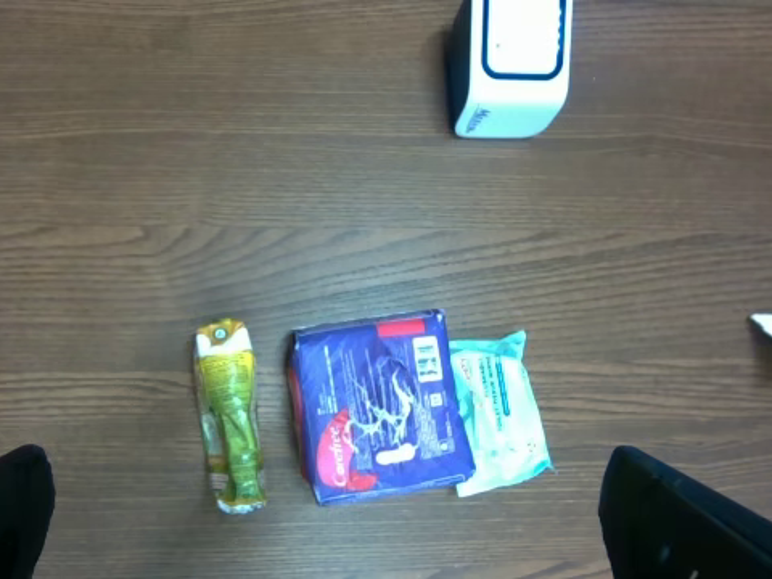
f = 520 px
distance left right from fingers to the slim green-yellow packet at (x=224, y=356)?
Answer:
left by 6.8 cm
distance left right from fingers to the purple packet at (x=377, y=420)?
Answer:
right by 4.2 cm
distance left right from fingers to the teal packet at (x=499, y=410)?
Answer:
right by 14.4 cm
How much more must the gripper move forward for its fingers to be level with the slim green-yellow packet at (x=224, y=356)?
Answer:
24.8 cm
